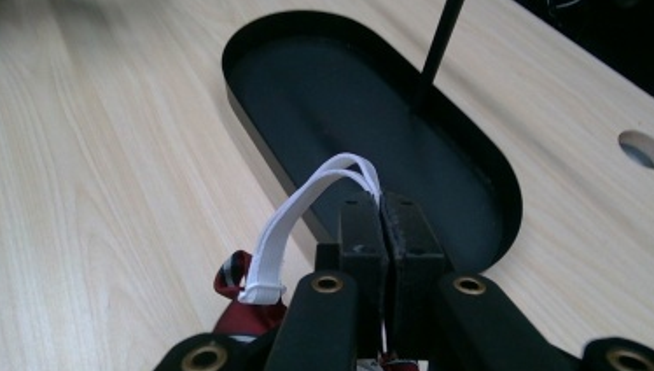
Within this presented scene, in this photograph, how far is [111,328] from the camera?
22.1cm

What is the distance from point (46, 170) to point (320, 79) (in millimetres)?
231

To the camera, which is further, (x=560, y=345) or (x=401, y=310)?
(x=560, y=345)

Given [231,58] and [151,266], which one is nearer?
[151,266]

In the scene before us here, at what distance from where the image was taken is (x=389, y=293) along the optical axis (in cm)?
8.0

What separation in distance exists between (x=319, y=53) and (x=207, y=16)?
131mm

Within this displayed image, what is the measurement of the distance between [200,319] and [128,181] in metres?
0.120

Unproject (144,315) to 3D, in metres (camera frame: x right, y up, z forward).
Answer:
(-0.109, -0.078, 0.227)

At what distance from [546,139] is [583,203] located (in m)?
0.071

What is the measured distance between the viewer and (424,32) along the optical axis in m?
0.426

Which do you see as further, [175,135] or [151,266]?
[175,135]

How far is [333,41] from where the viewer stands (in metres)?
0.392

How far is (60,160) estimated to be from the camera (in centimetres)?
28.5

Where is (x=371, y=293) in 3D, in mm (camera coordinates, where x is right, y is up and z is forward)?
(9, -22, 75)

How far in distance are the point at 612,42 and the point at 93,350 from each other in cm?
185.8

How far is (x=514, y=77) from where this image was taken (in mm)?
396

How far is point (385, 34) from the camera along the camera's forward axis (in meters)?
0.418

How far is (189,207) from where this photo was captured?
27.2cm

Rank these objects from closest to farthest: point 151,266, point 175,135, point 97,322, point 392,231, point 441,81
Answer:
point 392,231
point 97,322
point 151,266
point 175,135
point 441,81

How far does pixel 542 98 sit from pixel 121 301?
0.407 m

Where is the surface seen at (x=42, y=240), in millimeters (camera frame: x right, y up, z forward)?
(-184, -36, 248)

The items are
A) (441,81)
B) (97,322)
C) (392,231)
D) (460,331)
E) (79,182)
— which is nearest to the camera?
(460,331)

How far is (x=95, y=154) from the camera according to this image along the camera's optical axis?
0.291 m
